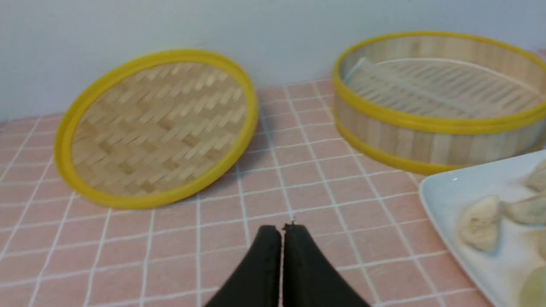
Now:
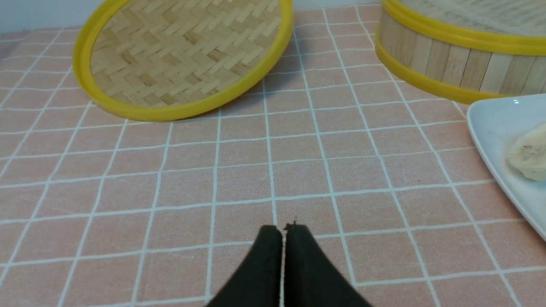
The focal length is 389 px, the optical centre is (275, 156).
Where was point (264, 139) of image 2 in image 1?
[241, 220]
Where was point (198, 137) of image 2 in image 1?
[179, 223]
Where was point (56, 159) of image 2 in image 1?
[45, 255]
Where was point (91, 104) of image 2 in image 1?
[74, 195]
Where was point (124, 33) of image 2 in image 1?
[103, 122]
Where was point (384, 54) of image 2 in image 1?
[343, 130]
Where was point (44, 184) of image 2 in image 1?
[35, 281]
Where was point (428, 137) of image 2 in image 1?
[388, 209]
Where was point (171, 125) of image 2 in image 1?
[153, 212]
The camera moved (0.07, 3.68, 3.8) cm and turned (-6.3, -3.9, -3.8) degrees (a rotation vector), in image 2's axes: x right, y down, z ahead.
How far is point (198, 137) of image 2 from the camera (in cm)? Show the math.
Match in image 1: (179, 223)
Lens distortion: small
With the camera's turn undone = (179, 223) rotated by (6.3, 3.9, 3.8) degrees = (205, 174)
Shift in y = 174 - 137 = 37 px
Pixels from centre = 174 - 156 = 18 px
Depth = (focal length * move down - pixels from centre * move ahead) / shift = (389 * 3.68 - 18 * 3.8) / 37 = (1431.52 - 68.4) / 37 = 1363.12 / 37 = 36.8 cm
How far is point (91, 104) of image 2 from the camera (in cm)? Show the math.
Match in image 1: (74, 195)
Lens distortion: small
With the camera's turn undone = (74, 195) rotated by (6.3, 3.9, 3.8) degrees = (106, 139)
Shift in y = 139 - 104 = 35 px
Pixels from centre = 139 - 156 = -17 px
Depth = (focal length * move down - pixels from centre * move ahead) / shift = (389 * 3.68 - (-17) * 3.8) / 35 = (1431.52 - (-64.6)) / 35 = 1496.12 / 35 = 42.7 cm
